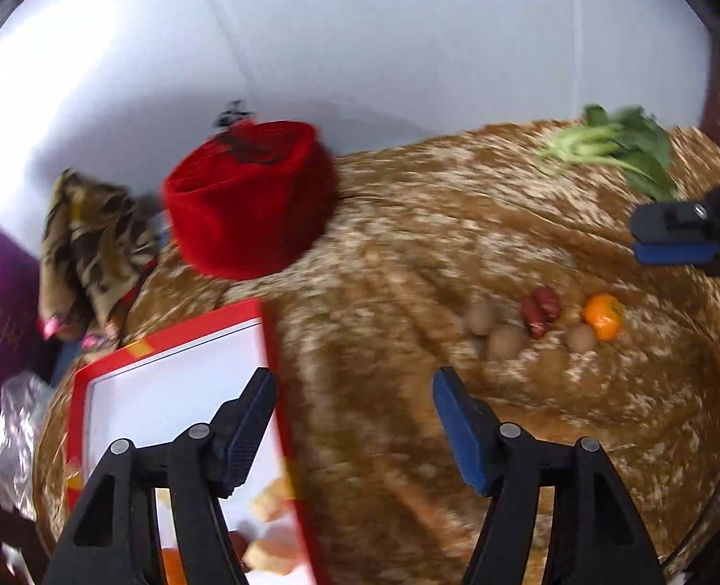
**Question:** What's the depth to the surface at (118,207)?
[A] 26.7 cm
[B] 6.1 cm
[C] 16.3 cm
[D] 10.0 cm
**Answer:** A

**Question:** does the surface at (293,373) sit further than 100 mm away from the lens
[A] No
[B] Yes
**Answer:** B

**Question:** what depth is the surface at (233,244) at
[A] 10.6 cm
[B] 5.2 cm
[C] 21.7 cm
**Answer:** C

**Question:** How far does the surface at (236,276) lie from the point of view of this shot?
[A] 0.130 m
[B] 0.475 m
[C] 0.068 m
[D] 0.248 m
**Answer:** D

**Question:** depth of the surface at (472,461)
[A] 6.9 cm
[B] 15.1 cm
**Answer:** A

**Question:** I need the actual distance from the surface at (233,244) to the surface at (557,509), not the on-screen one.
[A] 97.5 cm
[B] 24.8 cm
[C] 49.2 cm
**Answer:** B

